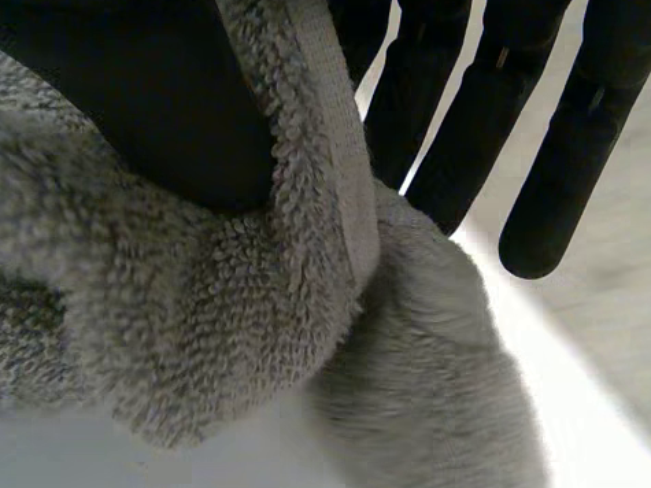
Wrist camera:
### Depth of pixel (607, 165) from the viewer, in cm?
Depth: 45.5 centimetres.

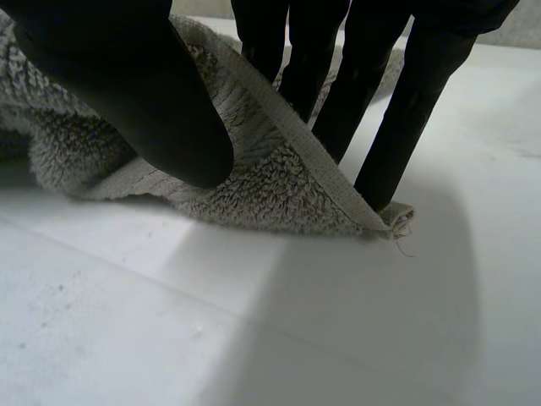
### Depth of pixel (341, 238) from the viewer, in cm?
Depth: 14.4 centimetres.

